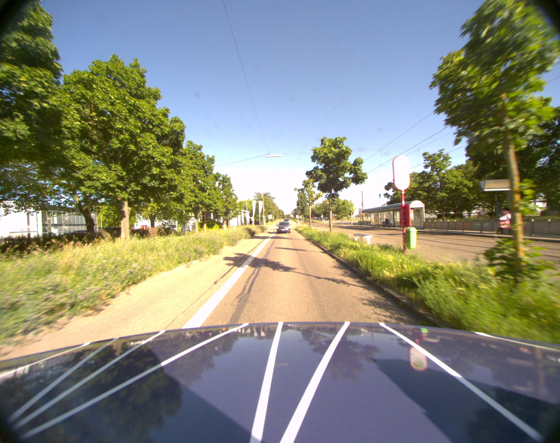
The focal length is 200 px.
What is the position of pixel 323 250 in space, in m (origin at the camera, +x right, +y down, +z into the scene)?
(2.25, 1.40, 10.40)

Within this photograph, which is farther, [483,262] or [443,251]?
[443,251]

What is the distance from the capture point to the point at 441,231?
17178mm

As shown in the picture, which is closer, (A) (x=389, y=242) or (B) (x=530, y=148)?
(A) (x=389, y=242)

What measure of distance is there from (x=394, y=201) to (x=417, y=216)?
32.0 metres

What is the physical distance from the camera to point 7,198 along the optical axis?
785 inches

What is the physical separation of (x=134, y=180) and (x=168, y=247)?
30.2 ft

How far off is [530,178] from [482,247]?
20.9m

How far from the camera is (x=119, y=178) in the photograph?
12.0 meters

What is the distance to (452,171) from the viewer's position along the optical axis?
1389 inches

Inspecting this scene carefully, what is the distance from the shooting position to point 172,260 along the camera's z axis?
23.4 feet

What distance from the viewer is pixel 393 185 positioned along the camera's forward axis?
6.64m

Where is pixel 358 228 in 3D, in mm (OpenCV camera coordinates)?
(11332, 781, 28795)

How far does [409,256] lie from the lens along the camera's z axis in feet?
21.3

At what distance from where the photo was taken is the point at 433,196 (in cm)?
3437

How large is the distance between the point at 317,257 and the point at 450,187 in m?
36.2

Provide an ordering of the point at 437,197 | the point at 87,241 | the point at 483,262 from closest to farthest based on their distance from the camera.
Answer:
the point at 483,262
the point at 87,241
the point at 437,197

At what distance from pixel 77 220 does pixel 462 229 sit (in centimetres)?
7639

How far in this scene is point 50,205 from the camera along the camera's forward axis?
936 inches

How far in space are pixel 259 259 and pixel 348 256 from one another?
376cm

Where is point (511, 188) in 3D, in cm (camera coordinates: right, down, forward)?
(314, -48, 268)

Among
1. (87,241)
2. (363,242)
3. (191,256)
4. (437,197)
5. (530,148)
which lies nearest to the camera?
(191,256)
